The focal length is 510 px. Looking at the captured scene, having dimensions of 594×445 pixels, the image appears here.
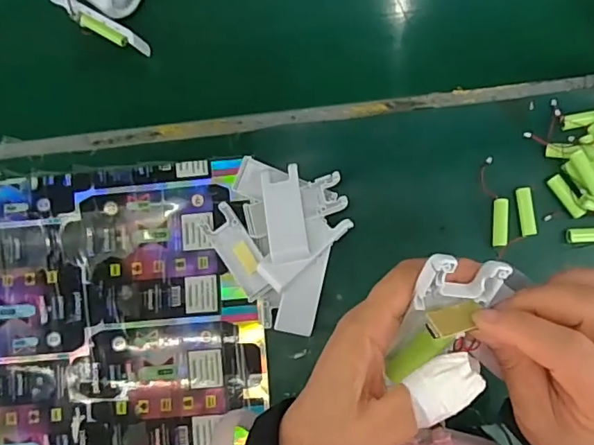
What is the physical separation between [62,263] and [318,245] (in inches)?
11.30

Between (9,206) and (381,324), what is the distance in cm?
50.1

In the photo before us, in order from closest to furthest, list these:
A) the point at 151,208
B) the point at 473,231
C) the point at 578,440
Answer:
the point at 578,440 < the point at 473,231 < the point at 151,208

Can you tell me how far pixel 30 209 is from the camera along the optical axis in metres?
0.589

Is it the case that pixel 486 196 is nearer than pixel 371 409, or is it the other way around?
pixel 371 409

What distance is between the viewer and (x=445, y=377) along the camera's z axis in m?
0.207

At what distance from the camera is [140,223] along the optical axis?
1.883 feet

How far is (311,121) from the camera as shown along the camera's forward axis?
56.6 centimetres

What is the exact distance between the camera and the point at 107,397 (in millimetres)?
547

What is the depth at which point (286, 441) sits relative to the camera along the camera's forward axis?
0.844 ft

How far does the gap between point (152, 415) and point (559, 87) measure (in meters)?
0.560

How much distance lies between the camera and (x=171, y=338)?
546mm

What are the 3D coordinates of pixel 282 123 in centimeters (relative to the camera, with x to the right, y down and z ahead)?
(-1.3, -10.4, 57.3)

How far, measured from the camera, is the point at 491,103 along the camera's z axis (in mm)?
549

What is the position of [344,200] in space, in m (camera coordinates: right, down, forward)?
(0.051, -0.020, 0.516)

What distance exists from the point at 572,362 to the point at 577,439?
0.047 m

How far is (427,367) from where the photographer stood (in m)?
0.214

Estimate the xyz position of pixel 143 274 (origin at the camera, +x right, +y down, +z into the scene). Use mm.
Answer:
(-164, 59, 566)

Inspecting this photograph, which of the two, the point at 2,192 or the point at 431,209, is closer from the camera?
the point at 431,209

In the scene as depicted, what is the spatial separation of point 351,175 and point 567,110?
0.240m

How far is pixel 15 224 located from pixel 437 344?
51.2 cm

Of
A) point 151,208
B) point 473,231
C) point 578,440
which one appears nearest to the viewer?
point 578,440

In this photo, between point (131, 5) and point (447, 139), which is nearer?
point (447, 139)
